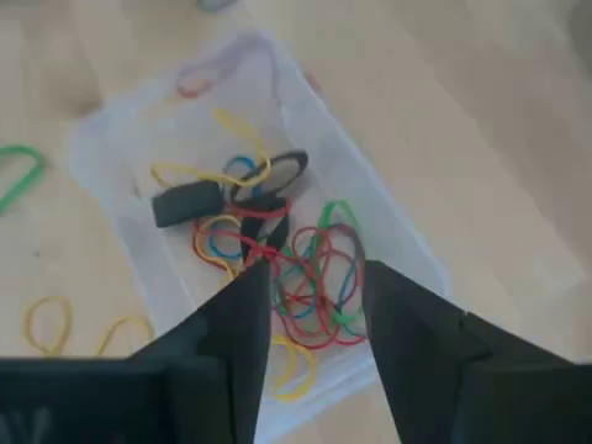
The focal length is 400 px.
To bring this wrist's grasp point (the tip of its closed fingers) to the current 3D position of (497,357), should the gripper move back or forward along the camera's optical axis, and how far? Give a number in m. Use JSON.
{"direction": "back", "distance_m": 0.047}

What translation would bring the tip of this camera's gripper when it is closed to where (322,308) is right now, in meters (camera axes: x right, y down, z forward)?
(0.012, 0.036, 0.144)

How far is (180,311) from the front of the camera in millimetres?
263

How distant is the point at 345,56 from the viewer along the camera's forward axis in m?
0.30

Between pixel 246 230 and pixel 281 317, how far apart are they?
6.1 cm

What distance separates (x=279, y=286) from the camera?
0.26 meters

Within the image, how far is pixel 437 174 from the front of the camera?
27.2 centimetres

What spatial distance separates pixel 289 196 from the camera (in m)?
0.28

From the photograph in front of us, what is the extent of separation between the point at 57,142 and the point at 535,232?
0.35m

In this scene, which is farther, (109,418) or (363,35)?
(363,35)

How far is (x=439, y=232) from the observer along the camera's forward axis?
26.1 centimetres

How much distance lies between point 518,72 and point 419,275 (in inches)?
6.38

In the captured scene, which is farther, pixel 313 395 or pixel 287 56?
pixel 287 56

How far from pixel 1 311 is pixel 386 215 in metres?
0.28

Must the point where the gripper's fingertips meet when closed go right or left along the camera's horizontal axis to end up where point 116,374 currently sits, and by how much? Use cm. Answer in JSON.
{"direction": "left", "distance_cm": 2.0}

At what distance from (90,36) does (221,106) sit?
146mm

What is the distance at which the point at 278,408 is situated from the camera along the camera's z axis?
24.1 centimetres

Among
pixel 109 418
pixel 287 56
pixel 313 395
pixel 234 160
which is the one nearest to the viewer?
pixel 109 418

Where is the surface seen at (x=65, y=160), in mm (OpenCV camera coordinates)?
(-181, -48, 304)

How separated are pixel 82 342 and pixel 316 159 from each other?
0.668 feet

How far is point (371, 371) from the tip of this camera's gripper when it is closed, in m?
0.15

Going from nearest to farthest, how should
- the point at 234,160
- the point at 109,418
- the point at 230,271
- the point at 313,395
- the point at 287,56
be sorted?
the point at 109,418 → the point at 313,395 → the point at 230,271 → the point at 234,160 → the point at 287,56

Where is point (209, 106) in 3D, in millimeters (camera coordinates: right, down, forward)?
(-67, -89, 304)

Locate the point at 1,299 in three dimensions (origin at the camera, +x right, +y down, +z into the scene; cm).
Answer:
(-21.4, 5.6, 27.8)

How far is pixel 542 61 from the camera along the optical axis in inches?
11.32

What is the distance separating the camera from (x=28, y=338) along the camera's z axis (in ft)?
0.88

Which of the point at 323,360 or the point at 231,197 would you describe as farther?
the point at 231,197
